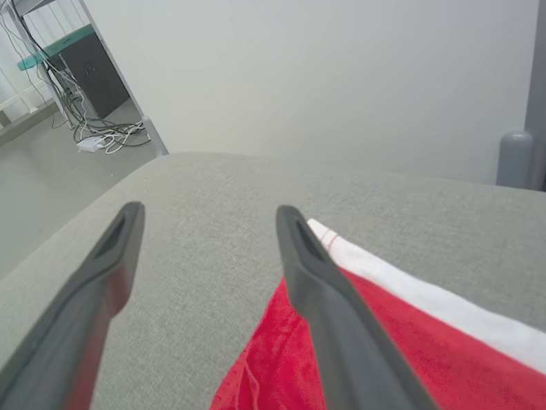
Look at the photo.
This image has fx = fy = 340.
Prompt: the depth at point <424, 5> in mm?
Response: 488 mm

Prompt: Nearer to camera: point <169, 111>, or point <424, 235>?
Response: Point <424, 235>

Prompt: camera distance: point <494, 369> less than point <172, 278>? Return a boolean.
Response: True

Prompt: how far away is point <286, 193> from the camera in this shot
Give it in mm.
Response: 385 mm

Prompt: From where this photo was taken, how far away is point <434, 77> in mm?
Response: 548 mm

